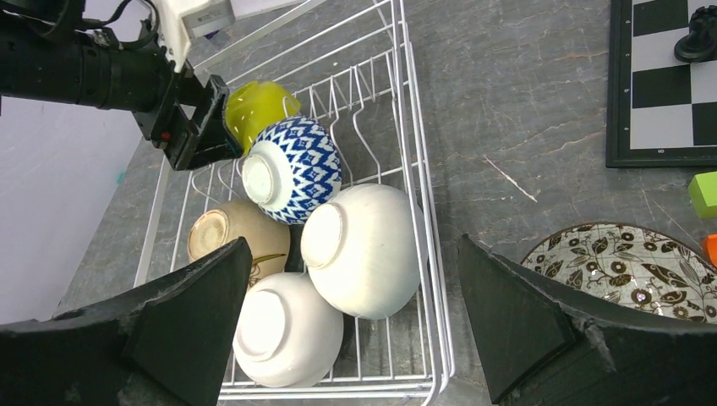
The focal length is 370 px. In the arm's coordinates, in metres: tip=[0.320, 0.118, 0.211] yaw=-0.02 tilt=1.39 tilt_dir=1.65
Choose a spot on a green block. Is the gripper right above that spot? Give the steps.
Green block: pixel (703, 185)
Going straight down, the gripper lands at: (441, 301)
Error right in the image ≈ 0.171 m
Error up in the image ≈ 0.067 m
Image right, in the arm's axes = (cos(yaw), sin(yaw)) = (cos(-0.02), sin(-0.02)) = (1.000, -0.020)
Image up, in the arm's axes = (-sin(yaw), cos(yaw)) = (0.020, 1.000)
Move = error right × image right + error up × image up = 0.171 × (1.000, -0.020) + 0.067 × (0.020, 1.000) = (0.172, 0.064) m
New position = tip + move = (0.320, 0.118) + (0.172, 0.064) = (0.492, 0.182) m
Distance to move = √(0.172² + 0.064²) = 0.184 m
Lined up (within 0.02 m)? 0.184 ≥ 0.02, so no
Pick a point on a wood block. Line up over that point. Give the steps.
Wood block: pixel (710, 241)
Going straight down, the gripper lands at: (441, 301)
Error right in the image ≈ 0.165 m
Error up in the image ≈ 0.032 m
Image right, in the arm's axes = (cos(yaw), sin(yaw)) = (cos(-0.02), sin(-0.02)) = (1.000, -0.020)
Image up, in the arm's axes = (-sin(yaw), cos(yaw)) = (0.020, 1.000)
Move = error right × image right + error up × image up = 0.165 × (1.000, -0.020) + 0.032 × (0.020, 1.000) = (0.166, 0.029) m
New position = tip + move = (0.320, 0.118) + (0.166, 0.029) = (0.486, 0.147) m
Distance to move = √(0.166² + 0.029²) = 0.169 m
Lined up to begin with (within 0.02 m)? 0.169 ≥ 0.02, so no
